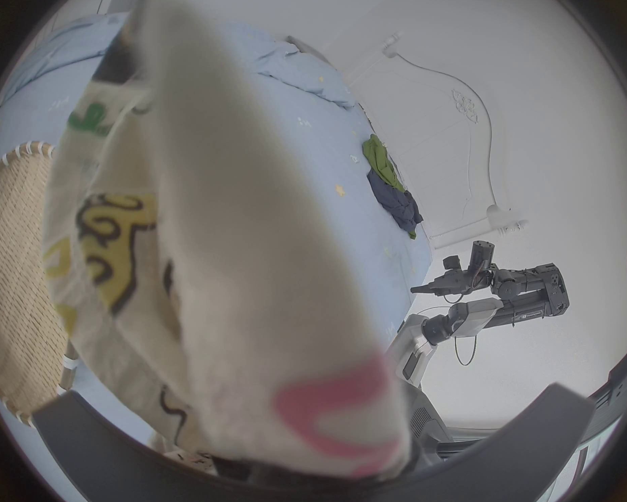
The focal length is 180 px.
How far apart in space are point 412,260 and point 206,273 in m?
0.711

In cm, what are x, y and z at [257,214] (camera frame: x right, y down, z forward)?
(-9.0, -5.8, 27.3)

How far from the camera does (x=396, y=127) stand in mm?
893

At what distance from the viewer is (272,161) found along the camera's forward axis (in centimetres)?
32.9

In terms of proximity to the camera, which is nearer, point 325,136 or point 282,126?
point 282,126

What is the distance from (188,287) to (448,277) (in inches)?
18.91

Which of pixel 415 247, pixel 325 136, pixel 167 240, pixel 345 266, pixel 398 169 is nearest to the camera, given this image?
pixel 167 240

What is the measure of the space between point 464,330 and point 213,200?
64.5 cm

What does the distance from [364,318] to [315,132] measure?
1.745ft

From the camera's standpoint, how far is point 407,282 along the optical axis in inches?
22.59

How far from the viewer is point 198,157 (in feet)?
0.746

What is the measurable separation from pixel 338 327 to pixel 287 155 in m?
0.377

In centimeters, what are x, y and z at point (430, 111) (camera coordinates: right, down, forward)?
(67.2, -80.2, 72.5)

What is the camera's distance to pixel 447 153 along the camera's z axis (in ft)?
2.459

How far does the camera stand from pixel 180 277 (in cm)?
17.6

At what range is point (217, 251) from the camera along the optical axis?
0.703 ft

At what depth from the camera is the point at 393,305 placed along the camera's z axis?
1.532 feet

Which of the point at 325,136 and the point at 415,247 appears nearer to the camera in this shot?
the point at 325,136

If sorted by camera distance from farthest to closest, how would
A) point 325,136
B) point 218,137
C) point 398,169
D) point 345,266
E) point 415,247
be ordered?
point 398,169 > point 415,247 > point 325,136 > point 345,266 > point 218,137

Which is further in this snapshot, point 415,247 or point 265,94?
point 415,247

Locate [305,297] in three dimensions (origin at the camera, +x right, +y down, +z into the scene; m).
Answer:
(-0.014, 0.078, 0.288)

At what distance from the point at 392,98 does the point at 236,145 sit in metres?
1.150

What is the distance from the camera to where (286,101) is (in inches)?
17.11
